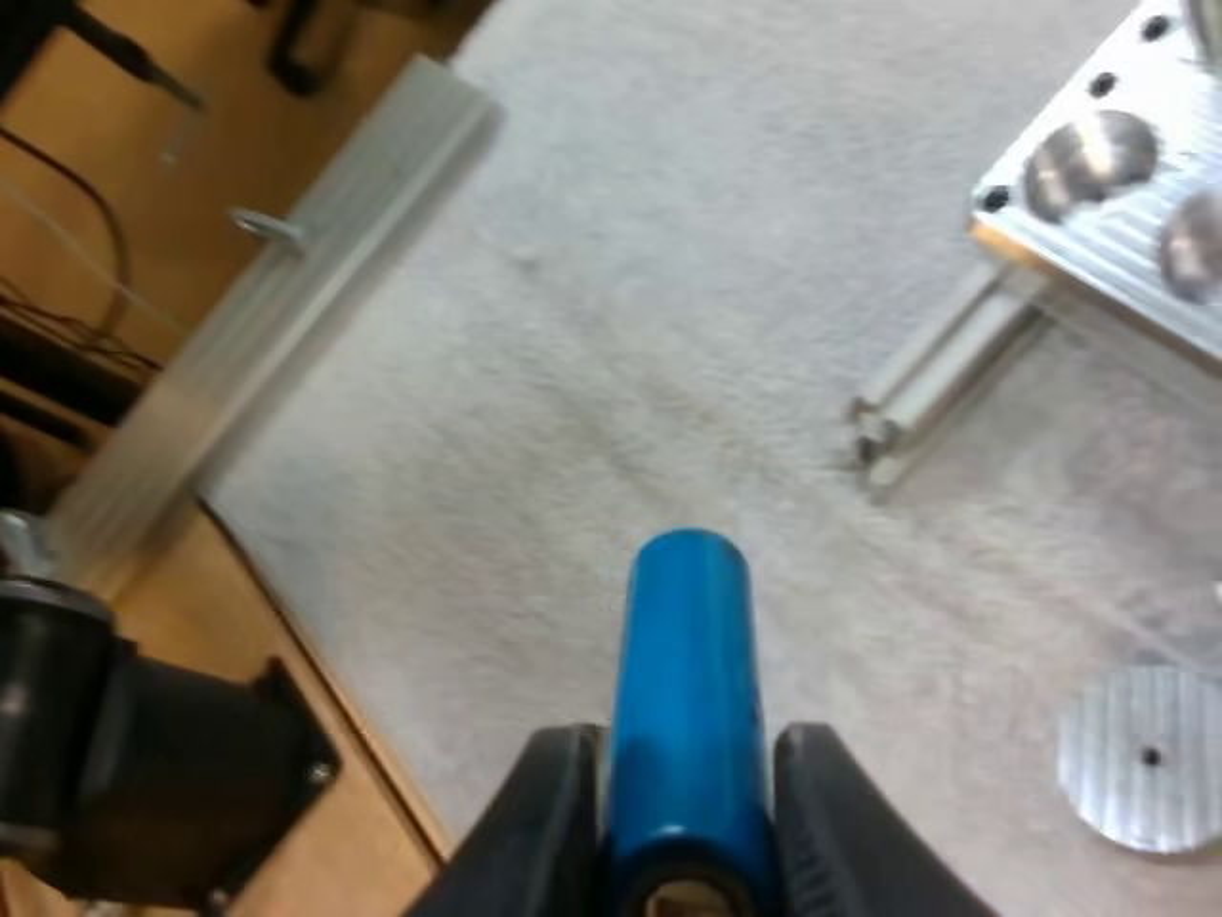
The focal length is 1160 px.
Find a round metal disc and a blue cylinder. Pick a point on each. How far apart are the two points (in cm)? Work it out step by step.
Round metal disc: pixel (1138, 763), depth ≈ 30.8 cm
Blue cylinder: pixel (690, 772), depth ≈ 10.2 cm
Offset across the image ≈ 13.8 cm
Depth offset = 30.8 - 10.2 = 20.6 cm
Total distance = sqrt(offset across the image^2 + depth offset^2) = sqrt(13.8^2 + 20.6^2) = 24.8 cm
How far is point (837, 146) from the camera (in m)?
0.483
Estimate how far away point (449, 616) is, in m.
0.498
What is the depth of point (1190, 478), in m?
0.356
